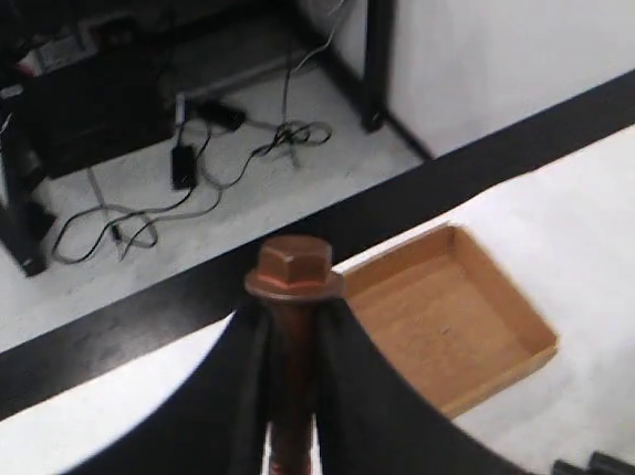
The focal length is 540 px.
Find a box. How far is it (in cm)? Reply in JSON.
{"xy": [434, 303], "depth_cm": 58.4}
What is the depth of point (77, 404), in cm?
53.3
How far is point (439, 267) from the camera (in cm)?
61.8
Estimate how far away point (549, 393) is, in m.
0.51
